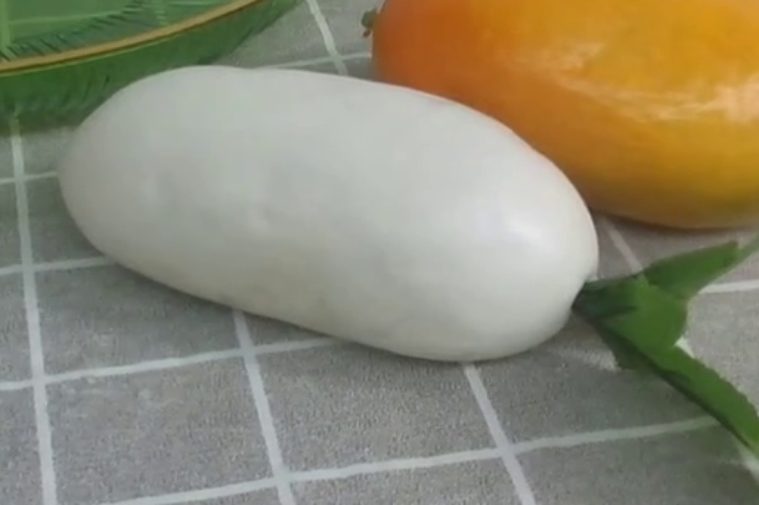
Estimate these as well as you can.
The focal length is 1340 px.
**how long the white radish in real life
Round it. Use a full sentence.**
Measured end to end, the white radish is approximately 12 cm.

**Tell me how wide the white radish is. Round it. Use a full sentence.**
The white radish is approximately 6 cm in width.

**Camera distance of the white radish? Round it. Use a full sentence.**
From where the picture was taken, the white radish is about 28 cm away.

